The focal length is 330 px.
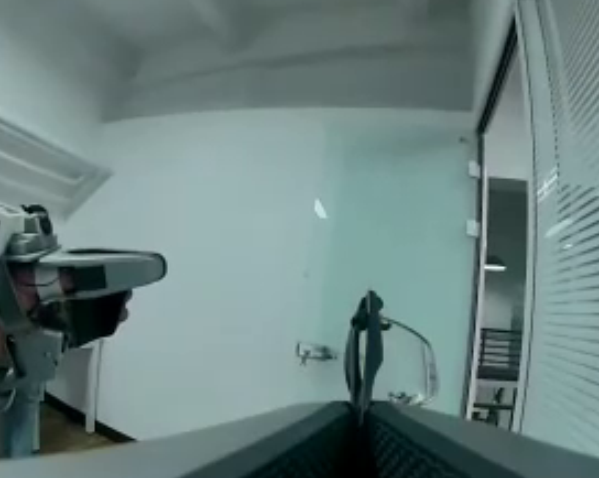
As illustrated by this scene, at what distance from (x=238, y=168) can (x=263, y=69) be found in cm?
84.2

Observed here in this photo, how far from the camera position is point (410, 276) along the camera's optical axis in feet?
5.265

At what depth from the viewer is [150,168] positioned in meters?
2.419

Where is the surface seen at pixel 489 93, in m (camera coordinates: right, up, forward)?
(0.834, 0.667, 1.264)

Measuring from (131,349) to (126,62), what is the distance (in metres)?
2.573

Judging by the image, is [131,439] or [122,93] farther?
[122,93]

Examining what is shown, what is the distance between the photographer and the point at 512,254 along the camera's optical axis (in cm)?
218.2

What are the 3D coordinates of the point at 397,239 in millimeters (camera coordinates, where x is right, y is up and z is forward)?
(504, 0, 1664)

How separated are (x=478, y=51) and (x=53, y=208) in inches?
132.79

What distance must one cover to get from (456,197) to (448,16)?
1412 mm

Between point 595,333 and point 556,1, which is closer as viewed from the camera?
point 595,333

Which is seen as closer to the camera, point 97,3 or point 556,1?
point 556,1

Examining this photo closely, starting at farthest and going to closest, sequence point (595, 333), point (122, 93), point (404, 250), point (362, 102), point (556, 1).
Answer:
point (122, 93)
point (362, 102)
point (404, 250)
point (556, 1)
point (595, 333)

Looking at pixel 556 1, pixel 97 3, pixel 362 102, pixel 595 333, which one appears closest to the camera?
pixel 595 333

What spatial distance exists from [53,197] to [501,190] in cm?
352.4

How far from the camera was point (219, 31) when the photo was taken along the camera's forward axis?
2.325 metres

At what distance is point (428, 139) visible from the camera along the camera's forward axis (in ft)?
5.581

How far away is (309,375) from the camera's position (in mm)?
1702

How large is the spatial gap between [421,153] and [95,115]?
2801mm

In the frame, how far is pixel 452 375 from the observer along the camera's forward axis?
1440mm

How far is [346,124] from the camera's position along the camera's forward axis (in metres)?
1.904

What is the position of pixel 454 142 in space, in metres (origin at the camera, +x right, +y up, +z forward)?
(0.834, 0.539, 1.643)

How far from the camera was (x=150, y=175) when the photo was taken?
2404 millimetres
